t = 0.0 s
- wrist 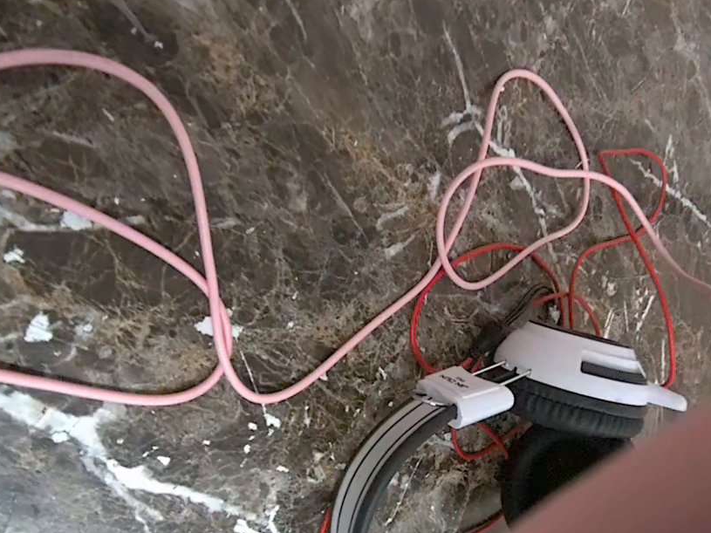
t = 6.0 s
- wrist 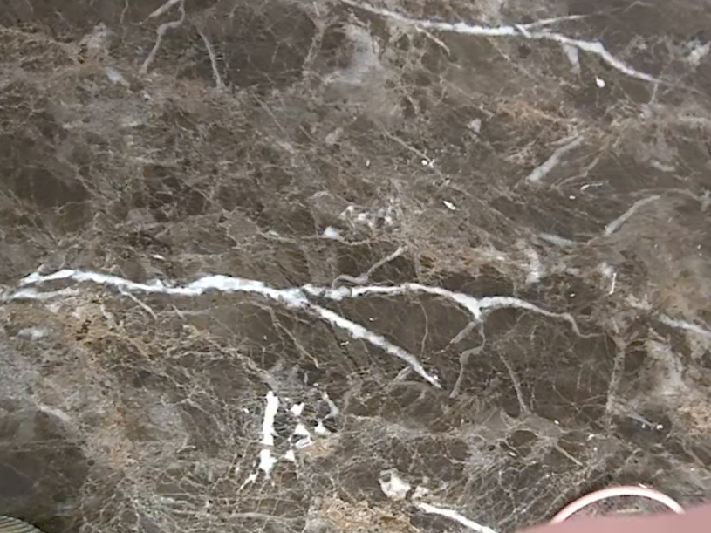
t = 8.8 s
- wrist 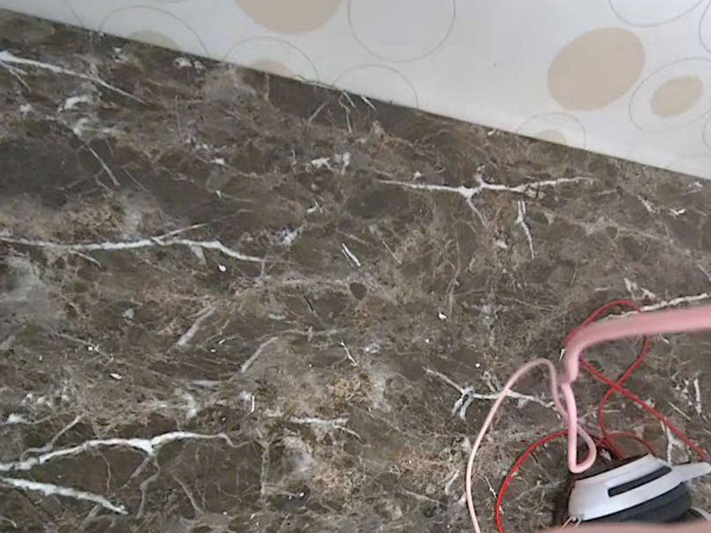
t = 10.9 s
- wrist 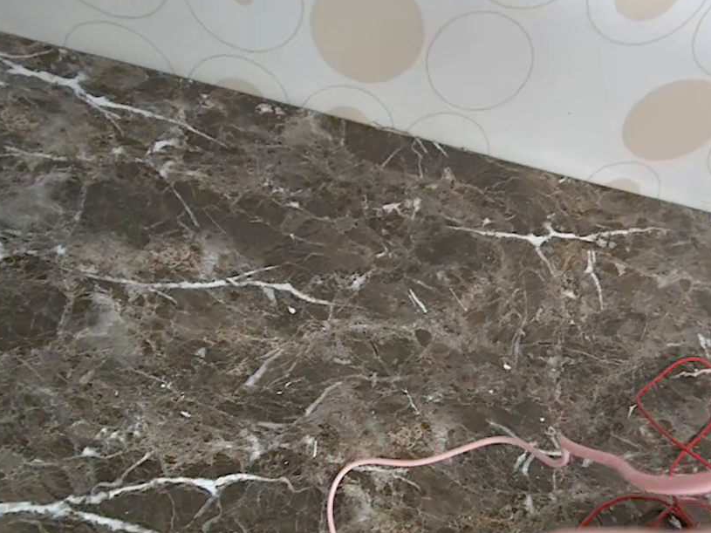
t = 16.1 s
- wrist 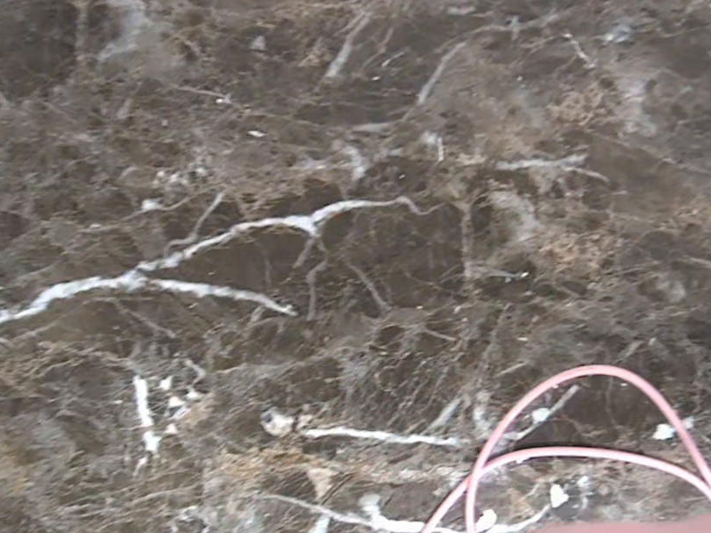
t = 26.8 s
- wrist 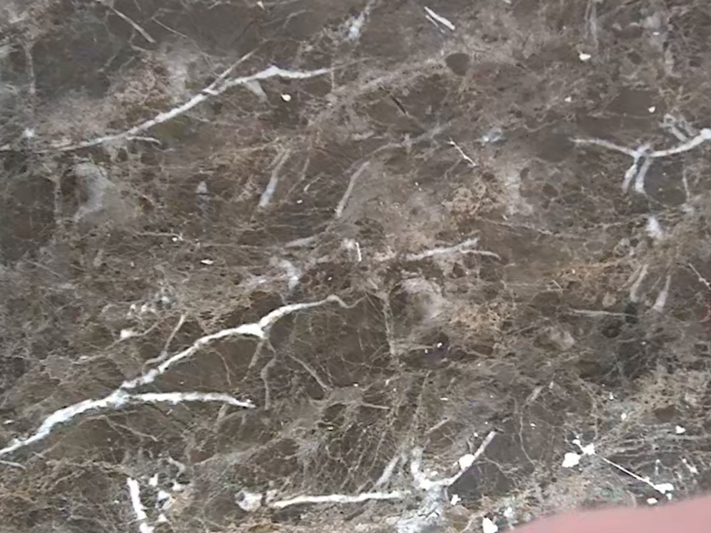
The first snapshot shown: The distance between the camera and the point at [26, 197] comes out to 23 centimetres.
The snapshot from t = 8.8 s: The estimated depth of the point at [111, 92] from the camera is 59 centimetres.
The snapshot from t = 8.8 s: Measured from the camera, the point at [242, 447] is 47 centimetres away.
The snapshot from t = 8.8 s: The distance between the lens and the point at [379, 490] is 47 centimetres.
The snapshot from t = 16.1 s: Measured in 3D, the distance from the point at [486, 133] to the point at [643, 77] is 9 centimetres.
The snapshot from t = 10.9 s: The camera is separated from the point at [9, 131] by 57 centimetres.
